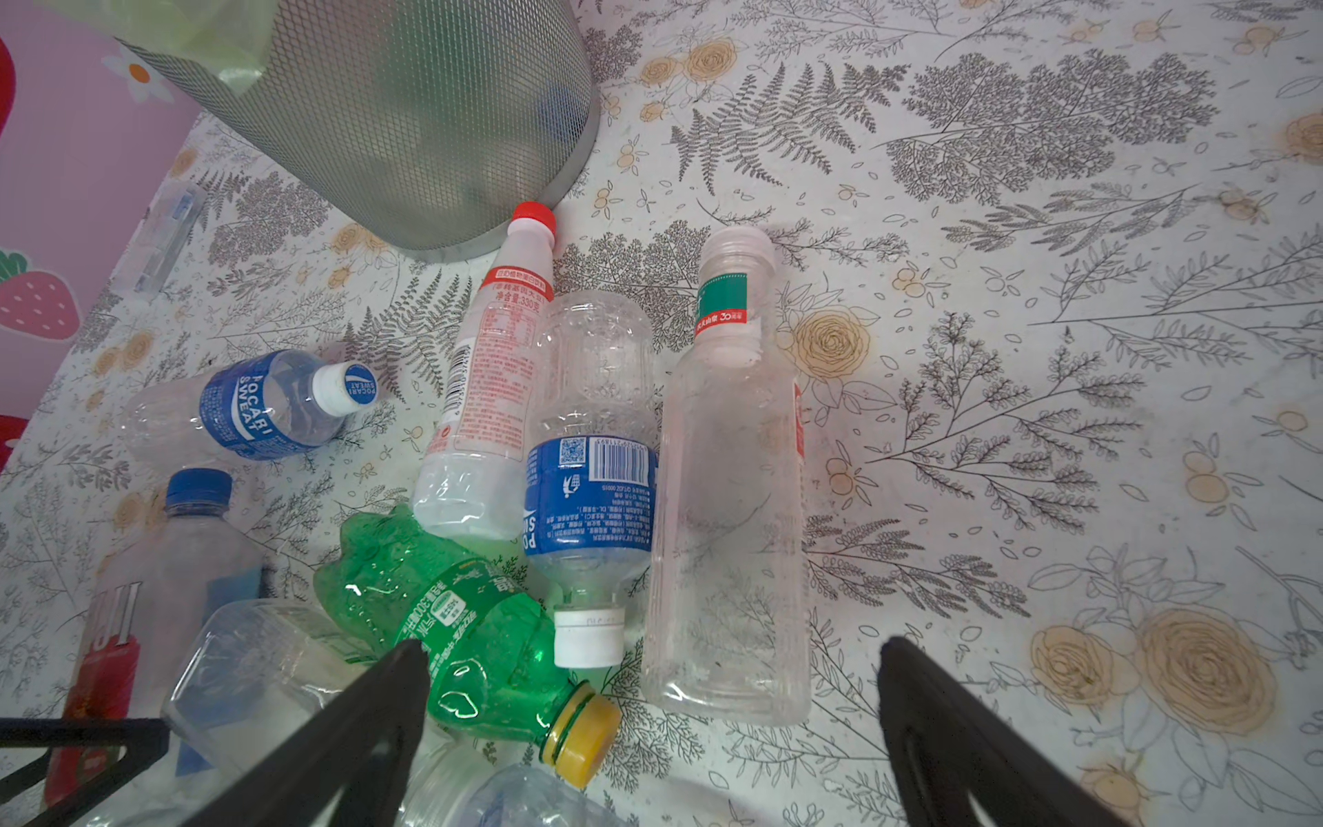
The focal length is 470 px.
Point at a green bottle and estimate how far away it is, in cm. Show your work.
Position in the image: (406, 584)
Edges: (341, 537), (602, 759)
Size in the image = sqrt((602 - 341)^2 + (759 - 537)^2) = 343 px
Real size ≈ 15.6 cm
Distance = focal length * real size / size in the image = 470 * 15.6 / 343 = 21.4 cm
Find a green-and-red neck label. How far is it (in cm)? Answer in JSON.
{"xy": [723, 294], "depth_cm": 22.6}
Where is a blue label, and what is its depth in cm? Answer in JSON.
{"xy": [590, 497], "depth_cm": 19.6}
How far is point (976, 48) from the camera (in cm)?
28.9
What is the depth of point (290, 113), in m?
0.235
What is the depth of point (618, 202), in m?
0.329
